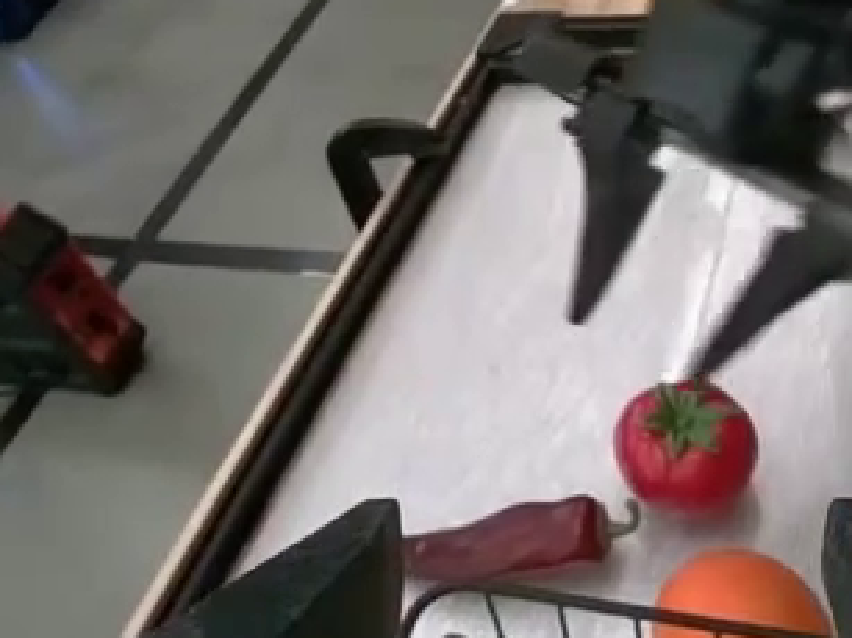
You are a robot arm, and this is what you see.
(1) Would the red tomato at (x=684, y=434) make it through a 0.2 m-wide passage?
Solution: yes
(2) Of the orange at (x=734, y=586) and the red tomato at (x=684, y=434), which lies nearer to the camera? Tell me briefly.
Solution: Should be the orange.
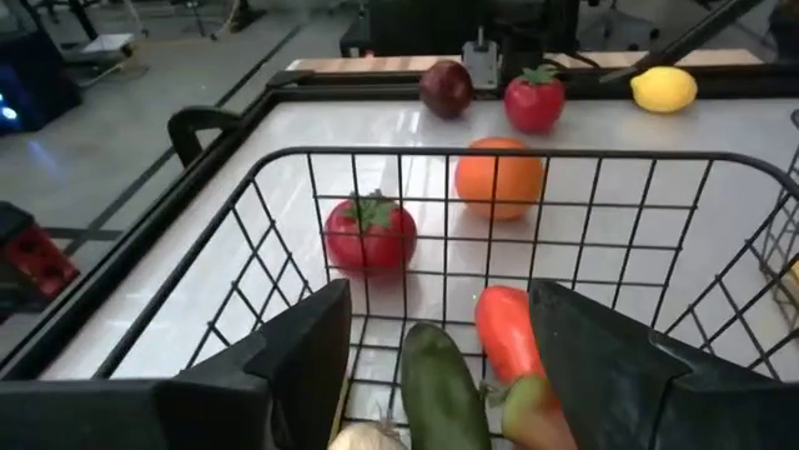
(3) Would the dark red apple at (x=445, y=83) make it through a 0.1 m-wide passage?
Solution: yes
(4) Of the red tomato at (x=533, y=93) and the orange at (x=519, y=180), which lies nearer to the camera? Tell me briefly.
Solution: Should be the orange.
